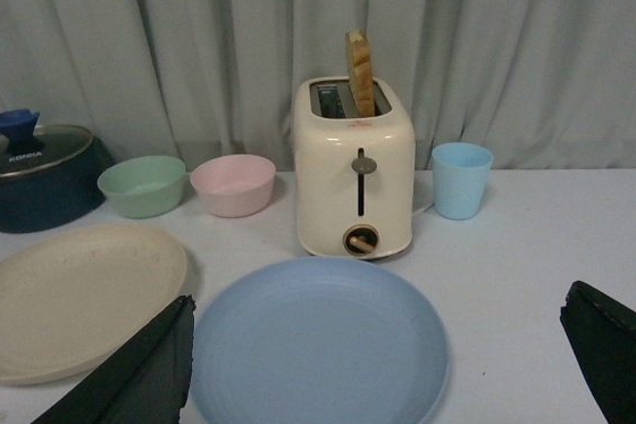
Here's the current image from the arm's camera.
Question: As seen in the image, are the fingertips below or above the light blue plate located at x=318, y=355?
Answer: Above.

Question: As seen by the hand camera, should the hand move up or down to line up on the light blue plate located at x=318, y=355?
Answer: Down.

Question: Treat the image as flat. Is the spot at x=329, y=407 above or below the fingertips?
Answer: Below.

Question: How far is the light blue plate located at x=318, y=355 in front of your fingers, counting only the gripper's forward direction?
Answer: Roughly 204 millimeters.

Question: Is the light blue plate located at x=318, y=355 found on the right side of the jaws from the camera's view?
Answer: No.

